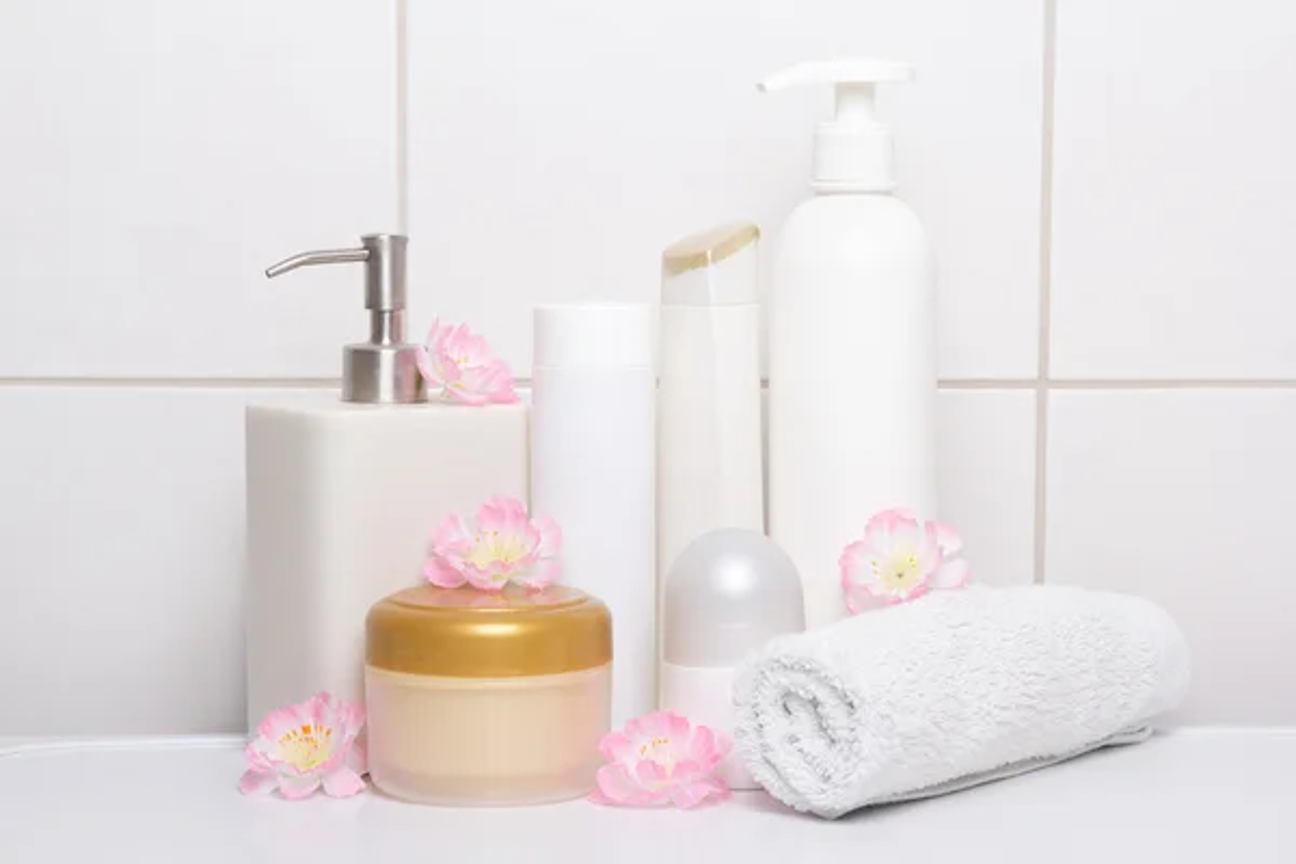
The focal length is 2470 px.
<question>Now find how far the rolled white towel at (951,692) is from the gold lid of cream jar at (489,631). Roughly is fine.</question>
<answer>14 centimeters</answer>
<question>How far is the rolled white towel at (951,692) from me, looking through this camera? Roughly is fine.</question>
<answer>74 centimeters</answer>
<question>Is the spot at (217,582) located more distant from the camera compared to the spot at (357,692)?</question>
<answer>yes</answer>
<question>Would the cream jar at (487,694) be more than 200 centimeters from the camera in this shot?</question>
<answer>no</answer>
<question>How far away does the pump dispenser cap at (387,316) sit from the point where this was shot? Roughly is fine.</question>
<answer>82 centimeters</answer>
